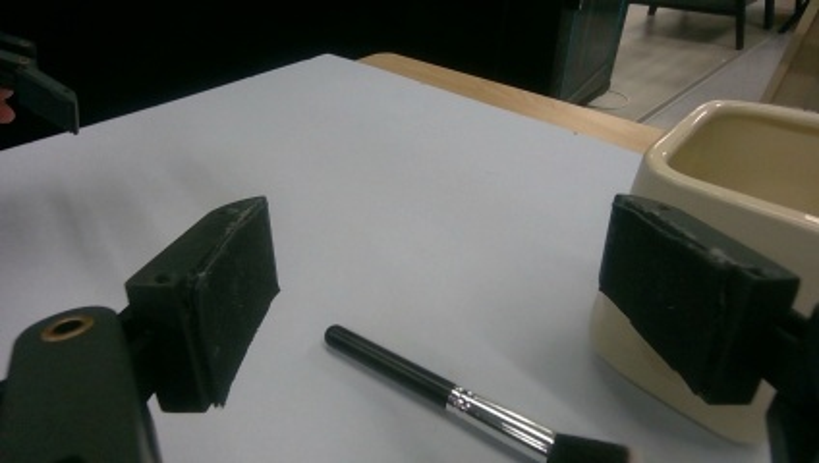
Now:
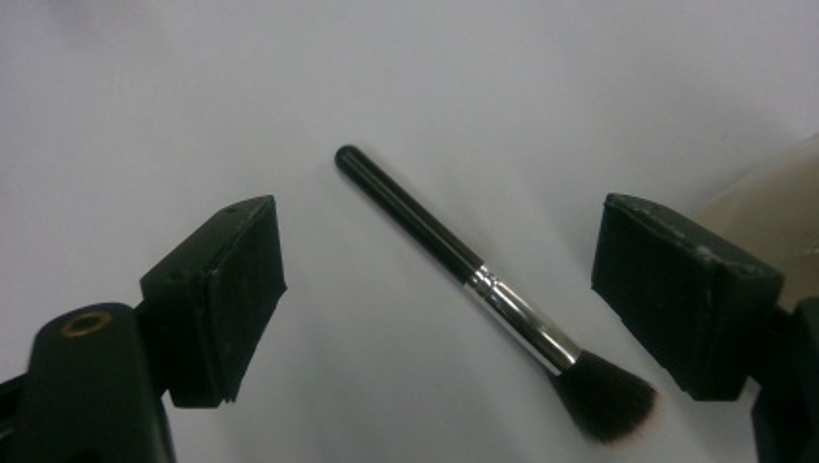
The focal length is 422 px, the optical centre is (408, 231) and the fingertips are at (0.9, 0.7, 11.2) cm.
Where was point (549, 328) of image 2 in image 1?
[525, 422]
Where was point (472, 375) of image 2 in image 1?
out of view
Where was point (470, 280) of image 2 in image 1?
[449, 400]
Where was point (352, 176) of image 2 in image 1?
[338, 346]
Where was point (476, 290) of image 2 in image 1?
[455, 407]
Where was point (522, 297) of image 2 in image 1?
[496, 404]
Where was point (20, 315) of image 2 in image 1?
out of view
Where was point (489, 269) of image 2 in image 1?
[463, 388]
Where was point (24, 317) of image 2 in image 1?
out of view
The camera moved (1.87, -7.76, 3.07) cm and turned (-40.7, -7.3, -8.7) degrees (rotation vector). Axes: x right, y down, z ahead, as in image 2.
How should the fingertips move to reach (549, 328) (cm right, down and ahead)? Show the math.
Match in image 1: (525, 422)
Lens distortion: small
Without the rotation = (525, 422) rotated by (40.7, 7.3, 8.7) degrees = (570, 129)
Shift in y = 129 - 328 = -199 px
Pixels from centre = 129 - 231 = -102 px
Depth = (focal length × move down - pixels from centre × move ahead) / shift = (422 × (-7.76) - (-102) × 3.07) / (-199) = (-3274.72 - (-313.14)) / (-199) = -2961.58 / (-199) = 14.9 cm
Right of the camera = (x - centre x) × depth / focal length = (549 - 408) × 14.9 / 422 = 5.0 cm
Down from the camera = (y - centre y) × depth / focal length = (328 - 231) × 14.9 / 422 = 3.4 cm
From the fingertips = (right, down, depth) - fingertips = (5.0, 3.4, 14.9) - (0.9, 0.7, 11.2) = (4.1, 2.7, 3.7) cm
Between the fingers? no
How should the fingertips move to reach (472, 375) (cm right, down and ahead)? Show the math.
Match in image 1: out of view, so can't triangulate
Depth ≈ 15.7 cm
Right of the camera = (x - centre x) × depth / focal length = (472 - 408) × 15.7 / 422 = 2.4 cm
Down from the camera = (y - centre y) × depth / focal length = (375 - 231) × 15.7 / 422 = 5.4 cm
From the fingertips = (right, down, depth) - fingertips = (2.4, 5.4, 15.7) - (0.9, 0.7, 11.2) = (1.5, 4.7, 4.5) cm
Between the fingers? no
